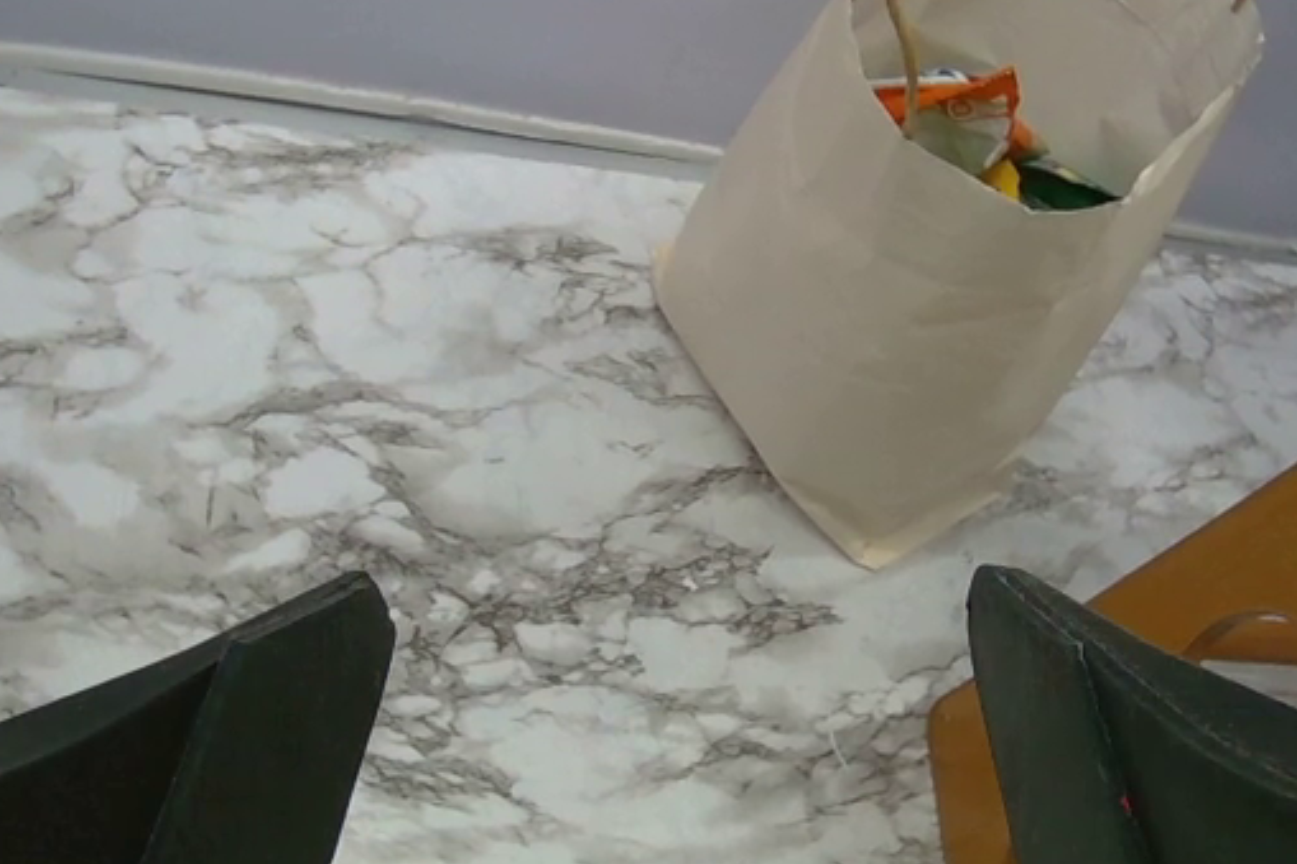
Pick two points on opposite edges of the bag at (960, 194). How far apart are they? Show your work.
Real size ≈ 18.2 cm
Endpoints: (775, 77), (1123, 298)
Size in the image = √((1123 - 775)² + (298 - 77)²) = 412 px
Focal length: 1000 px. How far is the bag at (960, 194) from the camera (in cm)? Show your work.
Distance = focal length × real size / size in the image = 1000 × 18.2 / 412 = 44.2 cm
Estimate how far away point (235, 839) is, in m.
0.10
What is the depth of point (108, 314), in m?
0.52
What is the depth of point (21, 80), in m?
0.58
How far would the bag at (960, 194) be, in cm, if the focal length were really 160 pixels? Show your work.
Distance = focal length × real size / size in the image = 160 × 18.2 / 412 = 7.1 cm
